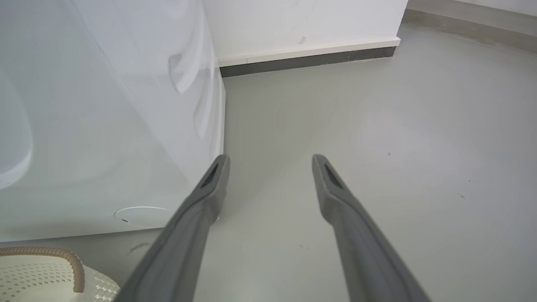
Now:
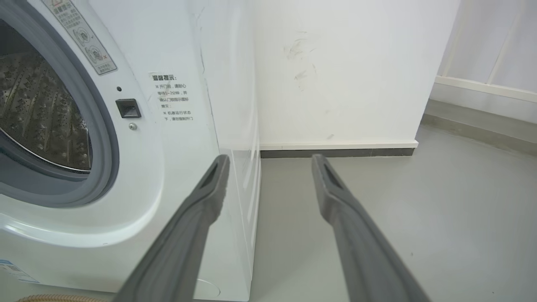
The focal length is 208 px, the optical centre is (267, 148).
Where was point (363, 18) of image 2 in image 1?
out of view
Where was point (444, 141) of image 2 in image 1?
[427, 39]
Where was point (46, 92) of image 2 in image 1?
out of view
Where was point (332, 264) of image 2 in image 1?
[307, 176]
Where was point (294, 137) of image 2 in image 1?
[259, 46]
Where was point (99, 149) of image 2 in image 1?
out of view
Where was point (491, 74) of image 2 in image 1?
out of view
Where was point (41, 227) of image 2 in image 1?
out of view
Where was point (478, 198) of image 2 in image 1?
[459, 94]
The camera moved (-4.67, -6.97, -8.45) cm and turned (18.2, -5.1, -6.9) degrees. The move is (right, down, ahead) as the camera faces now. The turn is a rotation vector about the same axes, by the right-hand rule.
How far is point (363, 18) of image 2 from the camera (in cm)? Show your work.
Match in image 1: out of view, so can't triangulate
Depth by eye ~ 68.0 cm
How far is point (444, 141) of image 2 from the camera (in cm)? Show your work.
Match in image 1: (427, 39)
Lens distortion: too large to triangulate
Depth by eye ~ 102.8 cm
